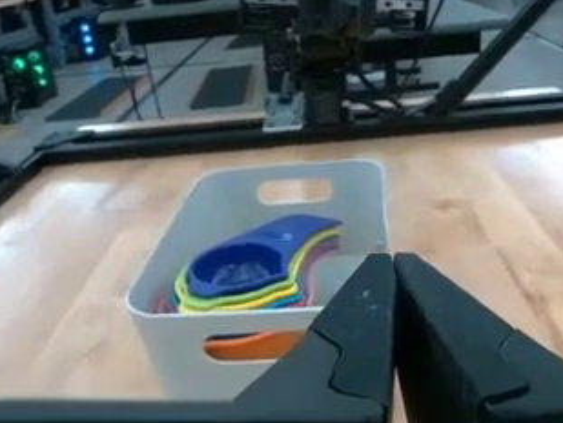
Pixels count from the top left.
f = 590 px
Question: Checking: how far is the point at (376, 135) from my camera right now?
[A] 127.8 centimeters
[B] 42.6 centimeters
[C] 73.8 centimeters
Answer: C

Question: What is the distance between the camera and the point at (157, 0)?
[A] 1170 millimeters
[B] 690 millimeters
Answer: A

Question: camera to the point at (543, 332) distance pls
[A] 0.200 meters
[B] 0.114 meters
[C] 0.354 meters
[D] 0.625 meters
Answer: C

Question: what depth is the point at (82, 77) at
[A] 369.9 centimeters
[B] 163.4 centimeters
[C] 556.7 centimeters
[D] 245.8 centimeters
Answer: C

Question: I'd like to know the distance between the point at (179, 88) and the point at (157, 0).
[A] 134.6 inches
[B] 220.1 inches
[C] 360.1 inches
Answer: A

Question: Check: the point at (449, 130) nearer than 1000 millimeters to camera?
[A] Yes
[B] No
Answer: A

